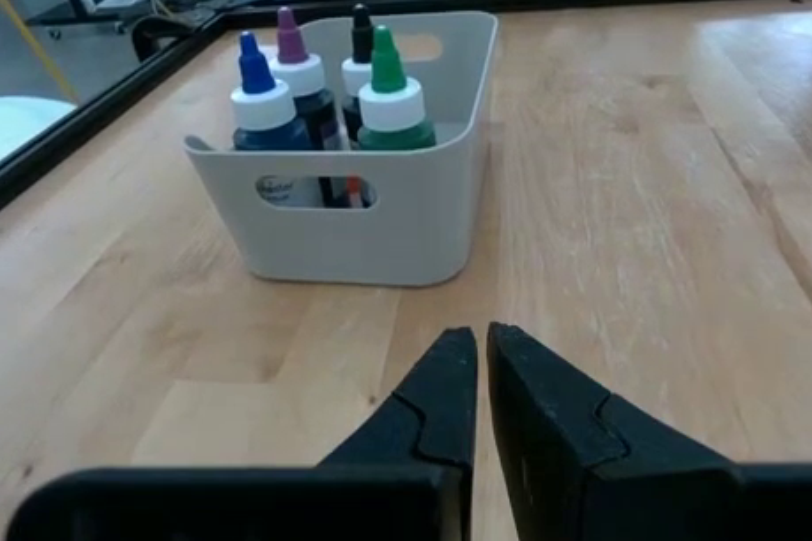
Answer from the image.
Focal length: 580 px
Projected onto the approach axis, the distance from the fingertips to the light grey plastic tray located at [391, 243] comes to 156 millimetres.
To reach the light grey plastic tray located at [391, 243], the hand has to go left.
